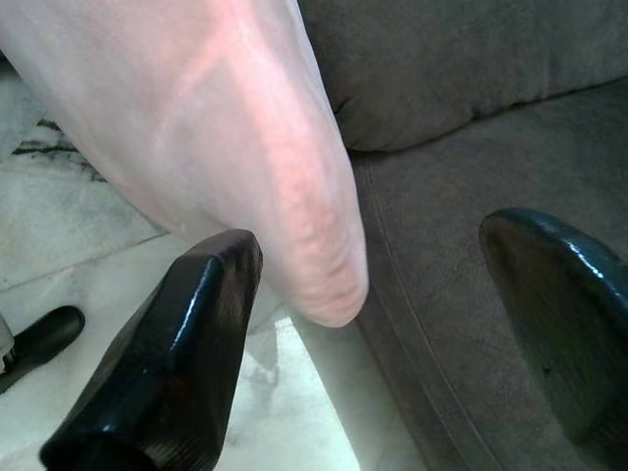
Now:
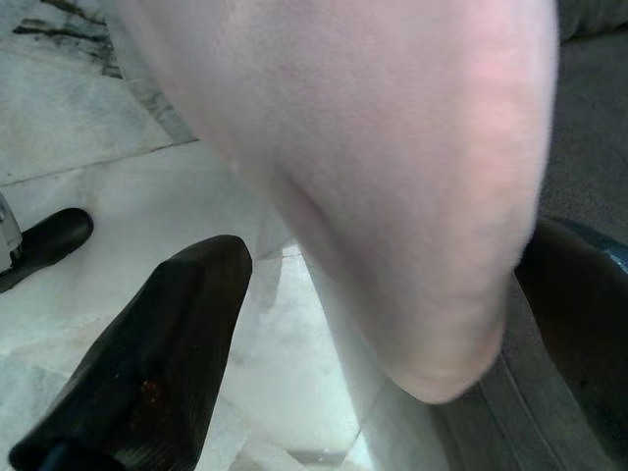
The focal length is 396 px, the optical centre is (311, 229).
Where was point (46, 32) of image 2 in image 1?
[41, 150]
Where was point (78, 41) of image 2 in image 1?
[69, 154]
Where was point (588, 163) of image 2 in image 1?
hidden
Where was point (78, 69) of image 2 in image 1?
[70, 178]
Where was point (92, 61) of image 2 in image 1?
[82, 170]
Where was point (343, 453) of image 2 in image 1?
out of view
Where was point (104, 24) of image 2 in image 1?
hidden
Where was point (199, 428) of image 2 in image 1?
on the gripper
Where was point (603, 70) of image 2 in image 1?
[506, 140]
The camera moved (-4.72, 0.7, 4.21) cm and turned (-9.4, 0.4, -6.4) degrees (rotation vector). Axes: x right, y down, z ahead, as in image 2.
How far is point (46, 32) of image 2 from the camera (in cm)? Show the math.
Same point in image 1: (41, 150)
Lens distortion: small
Corrected for the turn = (41, 150) rotated by (9.4, -0.4, 6.4) degrees = (37, 47)
Shift in y = 47 - 32 = 15 px
Pixels from centre = 47 - 229 = -182 px
Depth = (focal length · move down - pixels from centre · move ahead) / shift = (396 · 0.7 - (-182) · 4.21) / 15 = (277.2 - (-766.22)) / 15 = 1043.42 / 15 = 69.6 cm
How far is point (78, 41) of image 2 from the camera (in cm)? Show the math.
Same point in image 1: (69, 154)
Lens distortion: small
Corrected for the turn = (69, 154) rotated by (9.4, -0.4, 6.4) degrees = (67, 55)
Shift in y = 55 - 41 = 14 px
Pixels from centre = 55 - 229 = -174 px
Depth = (focal length · move down - pixels from centre · move ahead) / shift = (396 · 0.7 - (-174) · 4.21) / 14 = (277.2 - (-732.54)) / 14 = 1009.74 / 14 = 72.1 cm
